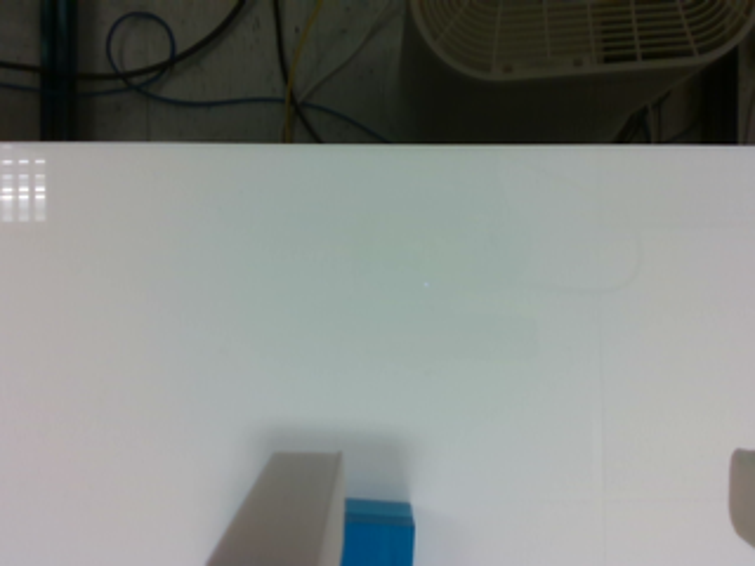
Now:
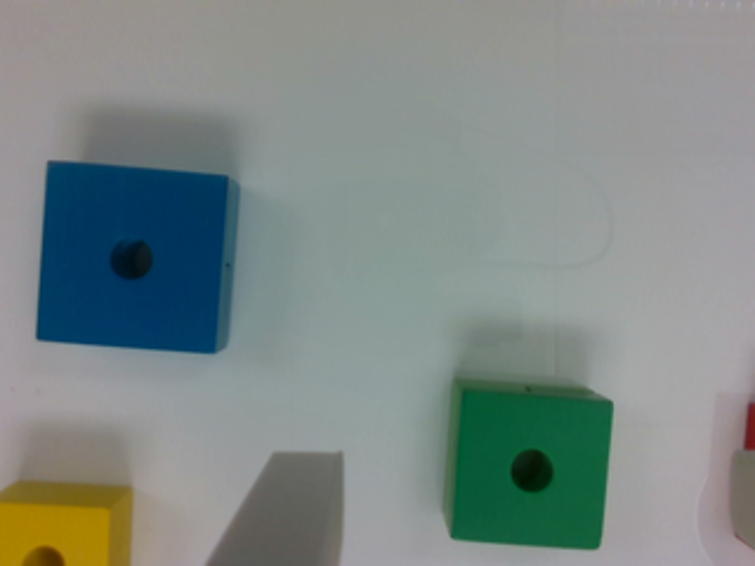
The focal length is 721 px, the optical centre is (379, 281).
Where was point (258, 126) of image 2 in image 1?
[429, 448]
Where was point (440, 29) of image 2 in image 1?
[605, 353]
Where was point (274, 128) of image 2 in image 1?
[445, 450]
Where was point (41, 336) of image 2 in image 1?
out of view
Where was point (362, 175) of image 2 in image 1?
[531, 495]
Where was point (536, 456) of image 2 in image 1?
out of view
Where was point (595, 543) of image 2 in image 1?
out of view
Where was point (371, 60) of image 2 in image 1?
[538, 383]
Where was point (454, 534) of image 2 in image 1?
out of view
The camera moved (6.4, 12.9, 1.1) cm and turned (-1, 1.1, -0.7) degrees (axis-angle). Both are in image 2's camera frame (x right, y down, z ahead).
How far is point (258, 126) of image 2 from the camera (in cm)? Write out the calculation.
In image 1: (429, 448)
Lens distortion: small
With the camera's turn undone = (429, 448) rotated by (1, -1.1, 0.7) degrees = (413, 435)
Disparity in y = 435 - 126 = 309 px
Pixels from centre = 435 - 281 = 154 px
Depth = (focal length * move down - pixels from centre * move ahead) / disparity = (721 * 12.9 - 154 * 1.1) / 309 = (9300.9 - 169.4) / 309 = 9131.5 / 309 = 29.6 cm
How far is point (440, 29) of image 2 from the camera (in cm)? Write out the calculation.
In image 1: (605, 353)
Lens distortion: small
With the camera's turn undone = (605, 353) rotated by (1, -1.1, 0.7) degrees = (589, 343)
Disparity in y = 343 - 29 = 314 px
Pixels from centre = 343 - 281 = 62 px
Depth = (focal length * move down - pixels from centre * move ahead) / disparity = (721 * 12.9 - 62 * 1.1) / 314 = (9300.9 - 68.2) / 314 = 9232.7 / 314 = 29.4 cm
